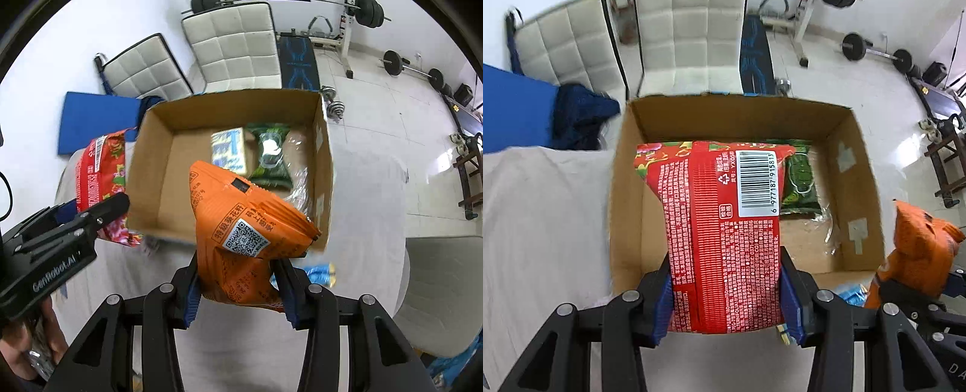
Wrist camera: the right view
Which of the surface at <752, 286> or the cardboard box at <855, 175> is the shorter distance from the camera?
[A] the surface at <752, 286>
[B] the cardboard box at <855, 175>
A
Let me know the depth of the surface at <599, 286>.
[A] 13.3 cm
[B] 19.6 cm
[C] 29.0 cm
C
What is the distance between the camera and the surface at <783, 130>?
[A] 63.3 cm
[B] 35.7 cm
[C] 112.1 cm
B
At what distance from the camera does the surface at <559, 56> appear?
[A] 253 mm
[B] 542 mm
B
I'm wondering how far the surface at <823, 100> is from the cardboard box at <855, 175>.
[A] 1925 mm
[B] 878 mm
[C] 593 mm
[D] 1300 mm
D
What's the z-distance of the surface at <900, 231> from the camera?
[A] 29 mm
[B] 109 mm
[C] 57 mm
B
